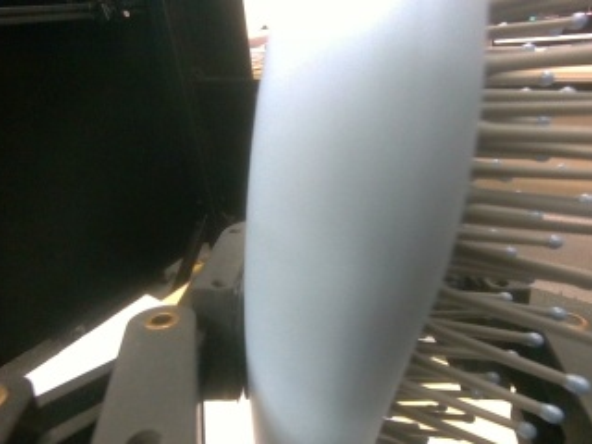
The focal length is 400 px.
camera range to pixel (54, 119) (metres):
1.110
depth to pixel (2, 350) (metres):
1.114
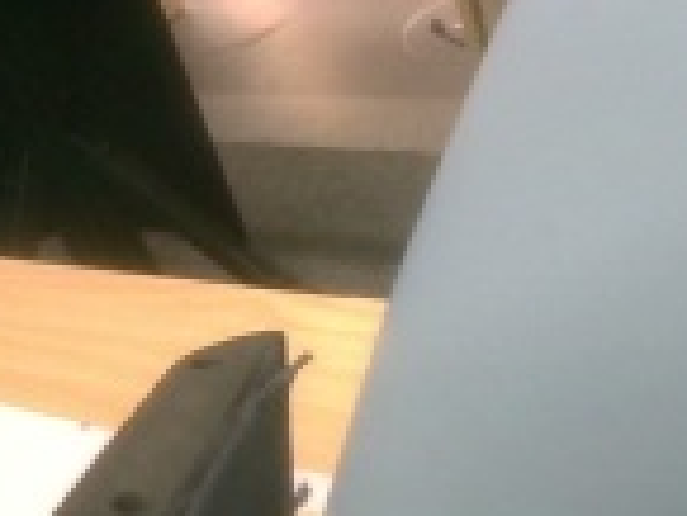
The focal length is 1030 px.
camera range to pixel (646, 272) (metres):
0.048
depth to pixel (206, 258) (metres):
1.603
